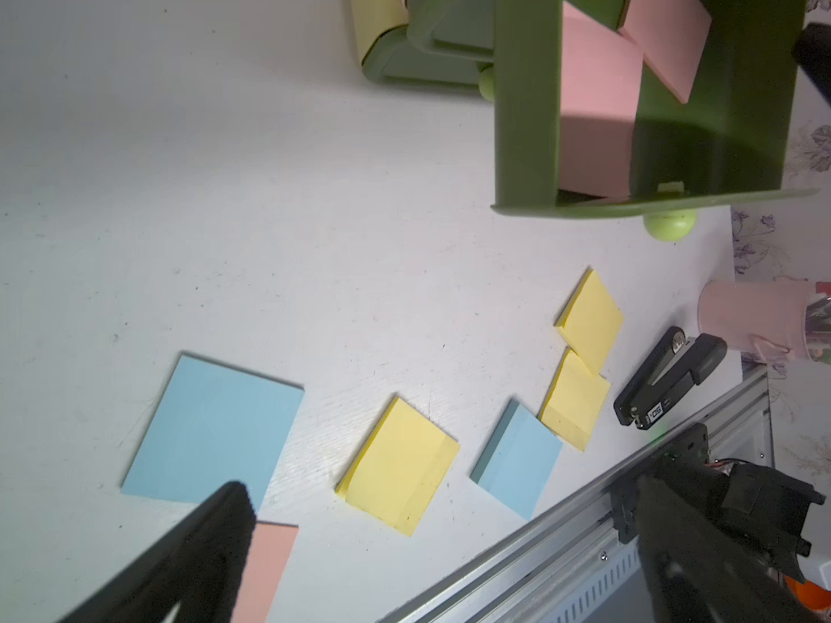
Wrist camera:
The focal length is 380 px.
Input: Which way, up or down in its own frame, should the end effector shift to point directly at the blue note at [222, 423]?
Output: down
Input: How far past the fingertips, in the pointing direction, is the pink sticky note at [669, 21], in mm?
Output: 191mm
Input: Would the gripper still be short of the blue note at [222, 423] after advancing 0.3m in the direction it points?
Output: no
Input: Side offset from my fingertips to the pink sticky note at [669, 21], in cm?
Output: 12.1cm right
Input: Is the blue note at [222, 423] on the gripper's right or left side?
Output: left
